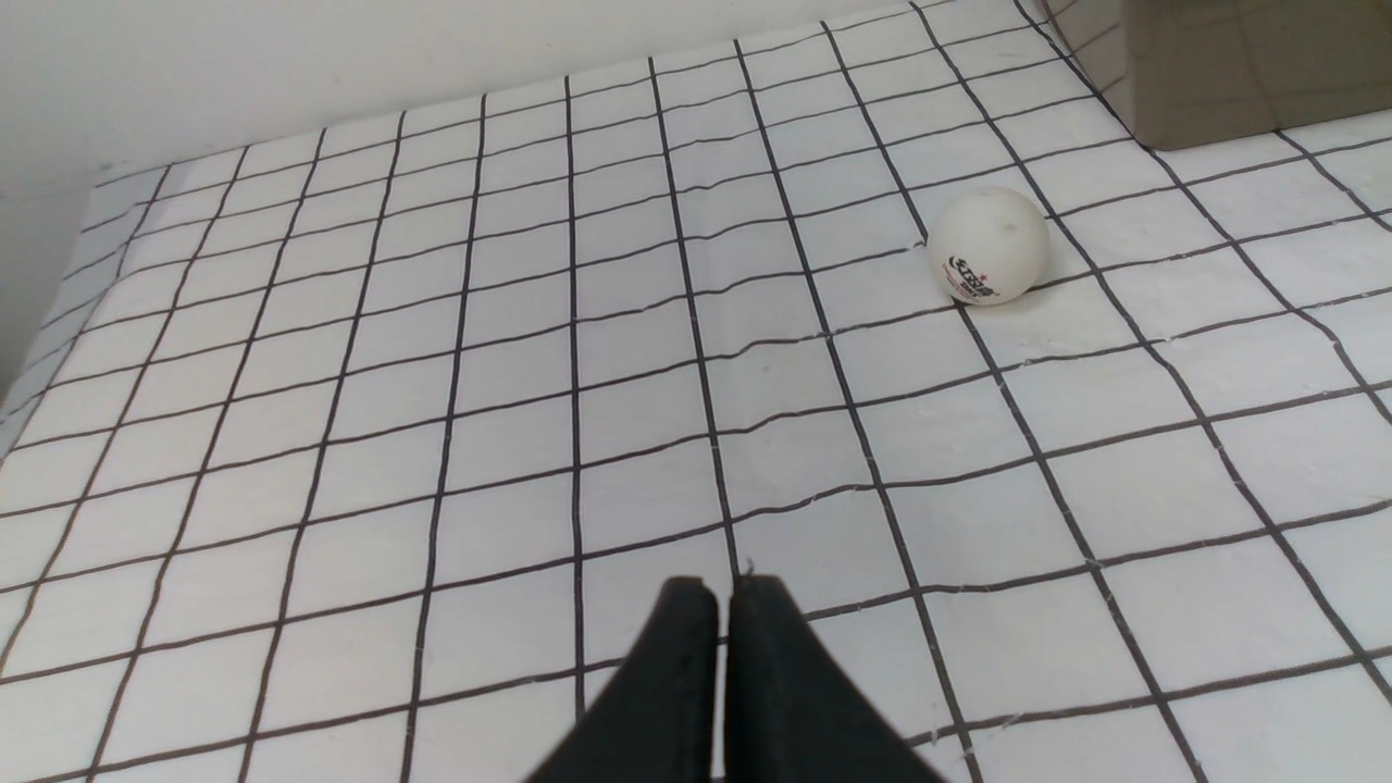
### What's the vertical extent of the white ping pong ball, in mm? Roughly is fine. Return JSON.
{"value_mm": 36}

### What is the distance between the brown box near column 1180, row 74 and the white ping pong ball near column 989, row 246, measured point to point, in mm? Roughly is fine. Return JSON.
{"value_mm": 112}

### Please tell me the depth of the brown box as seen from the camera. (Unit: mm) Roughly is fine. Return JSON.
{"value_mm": 357}

